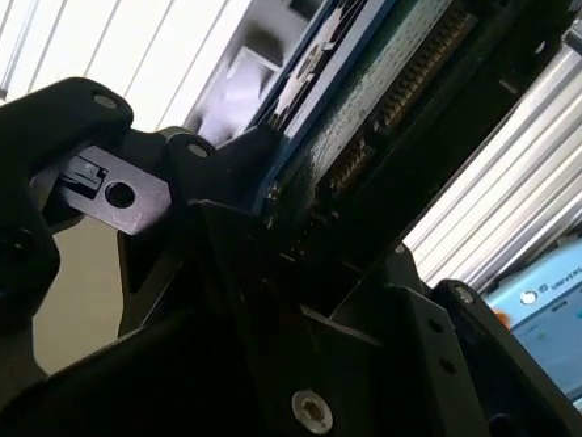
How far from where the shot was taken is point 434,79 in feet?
0.296

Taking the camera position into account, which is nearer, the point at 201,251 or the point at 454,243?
the point at 201,251

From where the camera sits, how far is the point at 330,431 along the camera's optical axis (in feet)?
0.212

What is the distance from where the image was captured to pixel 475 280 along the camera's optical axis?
593 millimetres

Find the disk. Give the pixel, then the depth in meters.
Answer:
[410,57], 0.092 meters

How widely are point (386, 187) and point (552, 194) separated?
1.656 feet

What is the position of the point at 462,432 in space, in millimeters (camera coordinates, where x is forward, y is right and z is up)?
(74, 24, -30)

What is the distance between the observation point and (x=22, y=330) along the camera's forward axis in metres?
0.067

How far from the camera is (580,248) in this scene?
52.8cm

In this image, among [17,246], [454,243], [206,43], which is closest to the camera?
[17,246]

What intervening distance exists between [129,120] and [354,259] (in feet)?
0.175

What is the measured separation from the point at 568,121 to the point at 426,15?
46.8 cm

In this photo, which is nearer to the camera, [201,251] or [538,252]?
[201,251]

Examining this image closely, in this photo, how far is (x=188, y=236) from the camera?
8.9 cm

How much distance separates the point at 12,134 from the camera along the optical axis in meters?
0.083

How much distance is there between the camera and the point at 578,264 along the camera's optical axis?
21.09 inches

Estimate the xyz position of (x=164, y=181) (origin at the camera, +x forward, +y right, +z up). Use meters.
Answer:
(0.101, -0.025, 0.007)

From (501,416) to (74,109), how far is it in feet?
0.323
